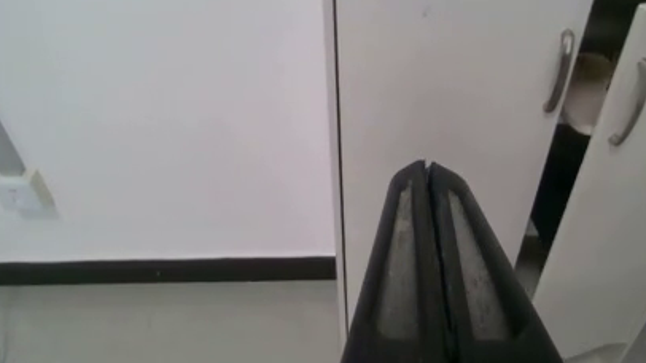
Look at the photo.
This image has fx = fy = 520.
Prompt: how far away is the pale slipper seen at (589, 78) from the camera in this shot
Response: 637 mm

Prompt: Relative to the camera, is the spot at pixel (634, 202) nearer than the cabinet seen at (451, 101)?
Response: no

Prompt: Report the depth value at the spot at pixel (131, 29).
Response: 789 mm

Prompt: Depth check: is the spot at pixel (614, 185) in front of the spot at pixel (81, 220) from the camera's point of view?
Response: yes

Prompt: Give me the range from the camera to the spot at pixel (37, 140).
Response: 919 mm

